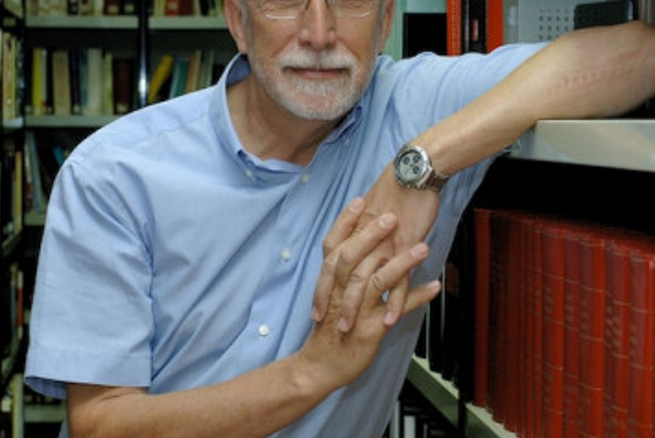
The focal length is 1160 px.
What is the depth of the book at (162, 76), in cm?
489.1
